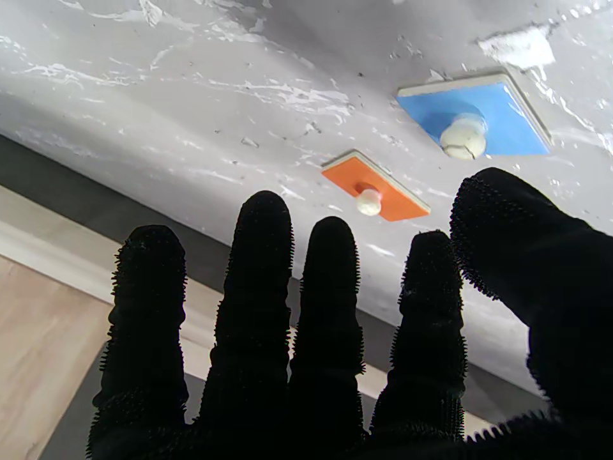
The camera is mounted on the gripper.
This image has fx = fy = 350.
Input: how far away is point [612, 335] from the camera in this shot
Output: Depth: 4.8 cm.
Input: Point [500, 243] or point [412, 118], farther from camera?
Output: It's point [412, 118].
Input: What depth would a depth sensor at the camera report for point [390, 189]?
Output: Somewhere near 17.3 cm.
Input: If I'm looking through this camera, how far away is point [529, 179]?
Output: The depth is 13.3 cm.
